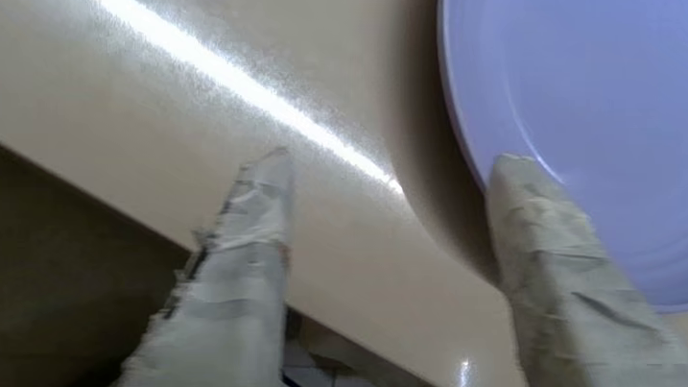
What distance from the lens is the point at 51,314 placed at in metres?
0.961

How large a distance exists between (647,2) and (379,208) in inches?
5.78

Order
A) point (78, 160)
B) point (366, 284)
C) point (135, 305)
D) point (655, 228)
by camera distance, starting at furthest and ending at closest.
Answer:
point (135, 305) → point (655, 228) → point (366, 284) → point (78, 160)

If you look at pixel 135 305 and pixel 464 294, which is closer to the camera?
pixel 464 294

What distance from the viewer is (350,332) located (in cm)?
20.9

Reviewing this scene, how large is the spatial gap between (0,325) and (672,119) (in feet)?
3.190

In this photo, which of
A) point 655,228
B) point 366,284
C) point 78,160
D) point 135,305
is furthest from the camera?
point 135,305

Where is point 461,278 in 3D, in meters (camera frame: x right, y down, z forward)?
(0.043, 0.032, 0.229)

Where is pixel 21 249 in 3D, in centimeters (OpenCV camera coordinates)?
(-50.0, 8.7, 94.8)

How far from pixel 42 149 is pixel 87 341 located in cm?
90.1

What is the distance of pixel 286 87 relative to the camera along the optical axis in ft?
0.675

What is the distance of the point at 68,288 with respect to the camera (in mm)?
973

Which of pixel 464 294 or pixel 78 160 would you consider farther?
pixel 464 294

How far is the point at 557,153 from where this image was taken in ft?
0.777

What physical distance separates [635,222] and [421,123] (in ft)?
0.327

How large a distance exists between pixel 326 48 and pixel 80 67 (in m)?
0.079

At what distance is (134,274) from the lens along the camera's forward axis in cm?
101.4

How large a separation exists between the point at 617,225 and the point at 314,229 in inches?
4.88

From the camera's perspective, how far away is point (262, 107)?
202 millimetres

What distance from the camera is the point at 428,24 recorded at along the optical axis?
0.227m

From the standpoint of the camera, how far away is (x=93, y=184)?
0.182m

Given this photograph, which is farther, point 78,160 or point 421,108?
point 421,108

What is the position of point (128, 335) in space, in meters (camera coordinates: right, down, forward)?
(-0.354, 0.233, 1.003)
